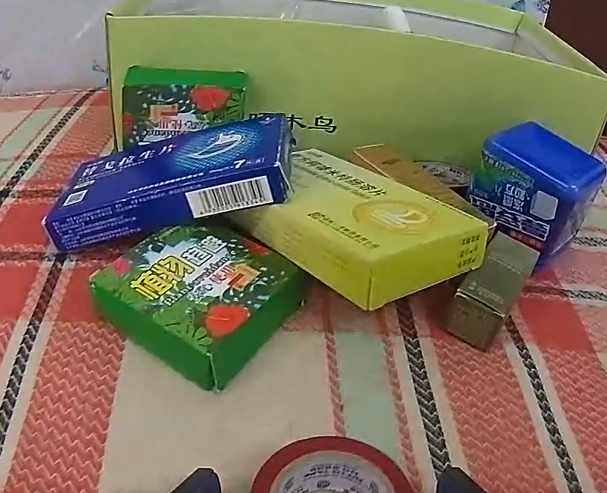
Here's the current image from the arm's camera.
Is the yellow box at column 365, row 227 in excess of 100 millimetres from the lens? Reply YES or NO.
YES
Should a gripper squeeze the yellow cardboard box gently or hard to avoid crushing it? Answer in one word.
Gently
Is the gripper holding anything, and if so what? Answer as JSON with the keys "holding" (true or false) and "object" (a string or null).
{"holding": false, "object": null}
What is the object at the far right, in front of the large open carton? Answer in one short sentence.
It is a blue plastic container with a printed label.
